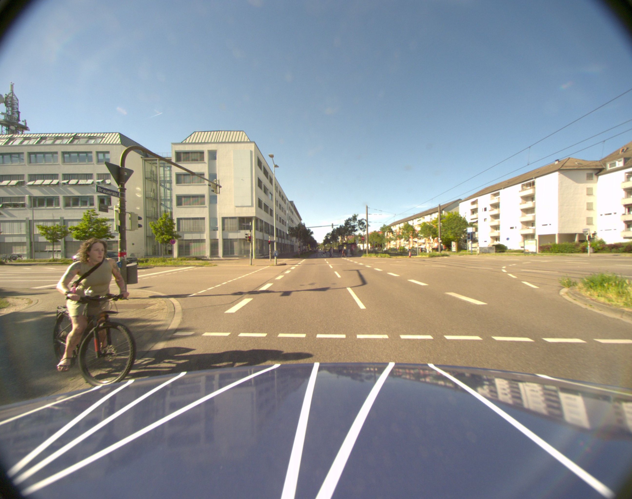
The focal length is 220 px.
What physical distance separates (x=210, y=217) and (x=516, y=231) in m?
61.8

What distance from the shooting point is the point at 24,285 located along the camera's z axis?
12419 millimetres

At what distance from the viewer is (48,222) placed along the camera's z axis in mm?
35673

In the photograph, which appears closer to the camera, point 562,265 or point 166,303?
point 166,303

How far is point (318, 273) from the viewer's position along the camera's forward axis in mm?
14472

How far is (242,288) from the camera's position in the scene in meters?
9.74

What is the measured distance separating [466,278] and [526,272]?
5129mm

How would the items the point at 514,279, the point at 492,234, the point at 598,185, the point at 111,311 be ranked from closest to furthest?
the point at 111,311 → the point at 514,279 → the point at 598,185 → the point at 492,234

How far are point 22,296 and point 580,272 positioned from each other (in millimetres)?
27124

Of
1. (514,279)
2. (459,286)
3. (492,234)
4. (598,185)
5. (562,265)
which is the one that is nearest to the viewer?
(459,286)

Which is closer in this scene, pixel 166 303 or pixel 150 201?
pixel 166 303

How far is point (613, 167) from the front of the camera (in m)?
37.7

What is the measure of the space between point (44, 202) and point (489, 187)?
321 ft

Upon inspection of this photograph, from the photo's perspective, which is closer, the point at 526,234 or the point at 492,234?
the point at 526,234

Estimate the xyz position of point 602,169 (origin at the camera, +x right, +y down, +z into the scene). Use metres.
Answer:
(50.40, -14.55, 39.21)

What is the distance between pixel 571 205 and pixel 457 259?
32.5m

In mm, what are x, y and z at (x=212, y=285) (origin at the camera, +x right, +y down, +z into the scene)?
(-5125, 1633, 10890)

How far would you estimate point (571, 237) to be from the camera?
43748 millimetres

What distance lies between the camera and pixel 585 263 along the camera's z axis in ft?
59.7

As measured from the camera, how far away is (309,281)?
11153mm

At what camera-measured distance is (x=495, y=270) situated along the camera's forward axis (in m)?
14.0

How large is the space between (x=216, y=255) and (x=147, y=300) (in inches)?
1176

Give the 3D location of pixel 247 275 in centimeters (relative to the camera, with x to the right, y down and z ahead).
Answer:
(-449, 154, 1419)
